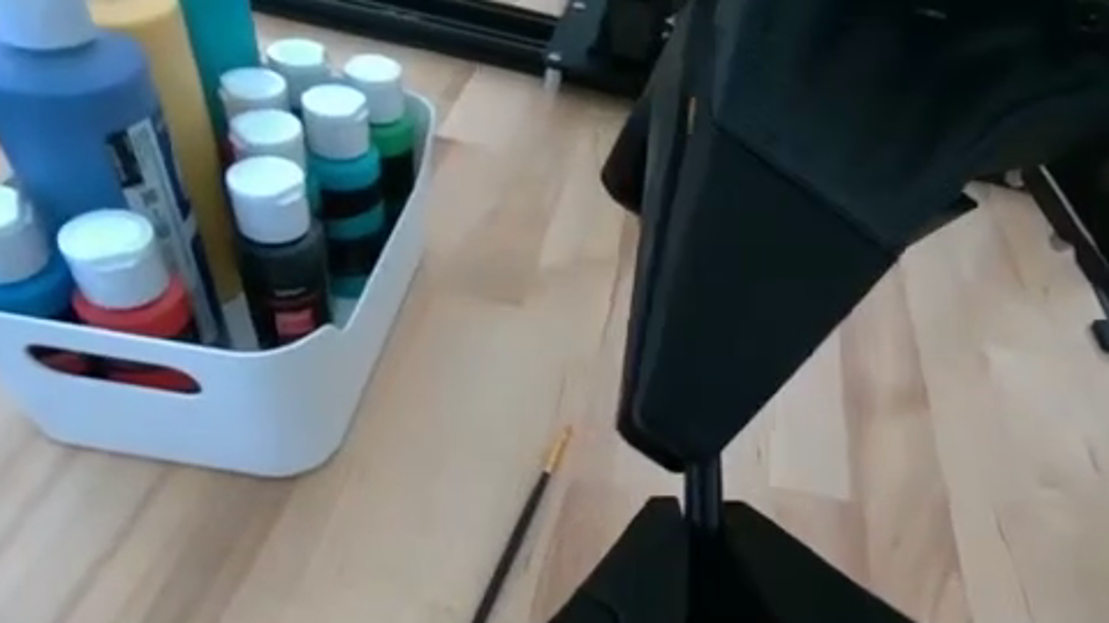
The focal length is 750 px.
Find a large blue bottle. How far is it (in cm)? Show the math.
Location: (59, 79)
Edge pixels: (32, 195), (164, 129)
Size in the image = √((164 - 32)² + (195 - 129)²) = 148 px
Real size ≈ 4.7 cm
Depth = focal length × real size / size in the image = 750 × 4.7 / 148 = 23.8 cm
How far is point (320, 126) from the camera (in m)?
0.318
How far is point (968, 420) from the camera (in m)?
0.418
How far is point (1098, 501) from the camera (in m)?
0.395
